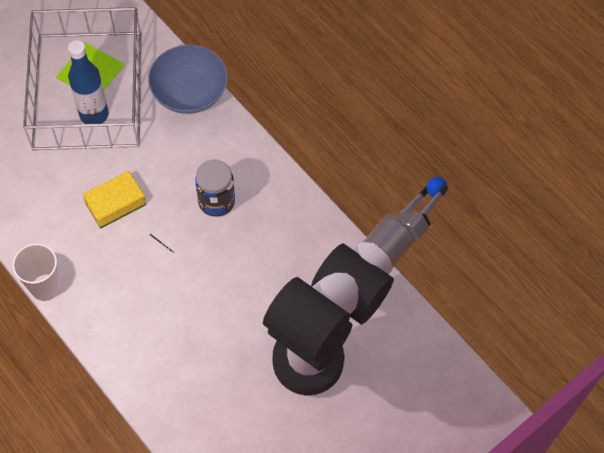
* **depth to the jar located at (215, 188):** 2.18 m.
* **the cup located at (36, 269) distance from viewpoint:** 2.18 m.
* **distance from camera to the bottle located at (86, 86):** 2.23 m.
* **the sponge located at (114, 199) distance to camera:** 2.24 m.
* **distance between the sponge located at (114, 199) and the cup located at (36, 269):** 0.20 m.
